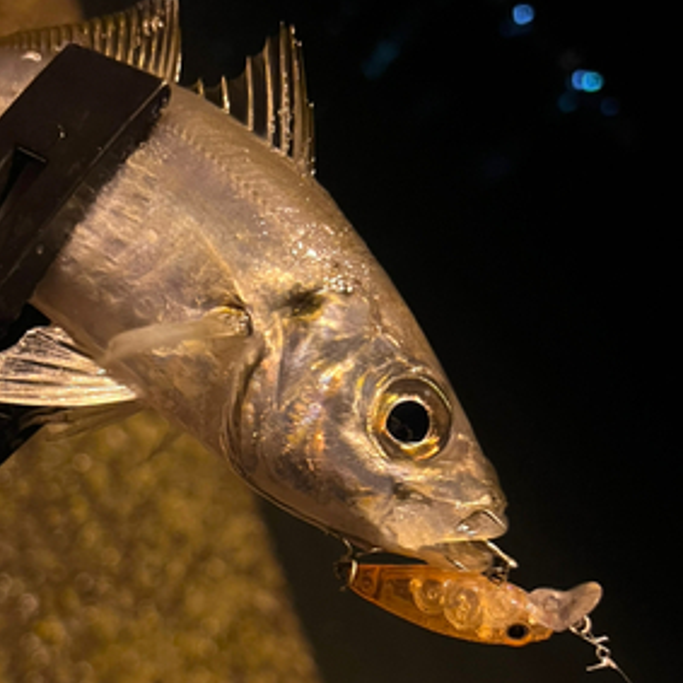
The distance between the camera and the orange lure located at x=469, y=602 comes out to 16.4 cm.
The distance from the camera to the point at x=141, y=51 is 18.7 cm.
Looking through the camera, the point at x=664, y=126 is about 22.8 cm away.
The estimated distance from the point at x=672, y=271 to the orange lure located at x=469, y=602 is 11.8 cm.
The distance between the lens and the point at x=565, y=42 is 24.3 cm.
